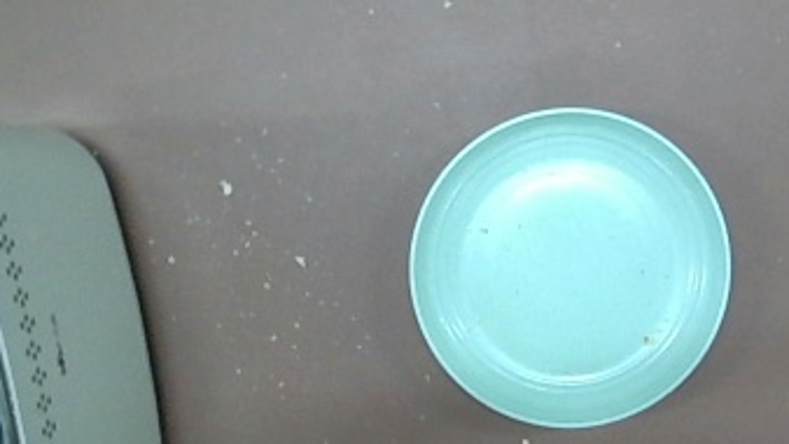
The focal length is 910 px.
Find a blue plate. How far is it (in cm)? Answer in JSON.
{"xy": [568, 248], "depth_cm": 57.5}
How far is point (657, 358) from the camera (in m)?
0.577
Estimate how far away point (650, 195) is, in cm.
56.7
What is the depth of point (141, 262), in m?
0.577
